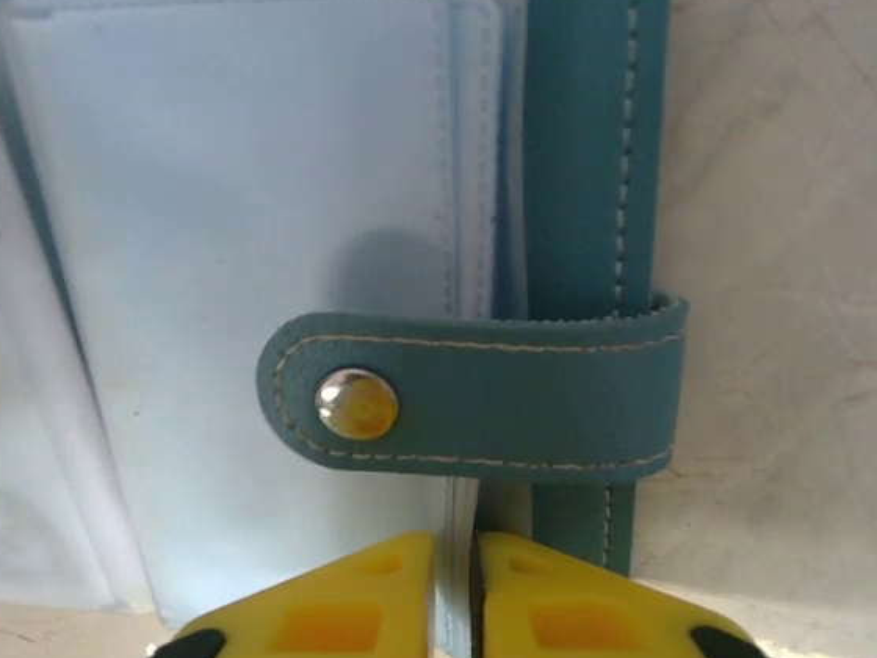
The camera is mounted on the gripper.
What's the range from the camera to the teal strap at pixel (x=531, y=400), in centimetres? 6.9 cm
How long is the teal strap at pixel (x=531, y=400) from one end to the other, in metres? 0.047 m
